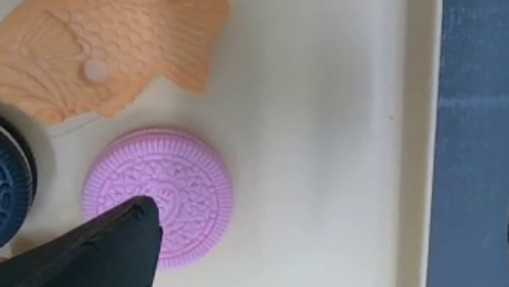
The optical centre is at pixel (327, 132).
What is the position of the fish-shaped orange cookie relative to the gripper's fingertip point, as x, y, z in millimetres with camera axes x right, y down, z forward? Answer: (-58, -41, 4)
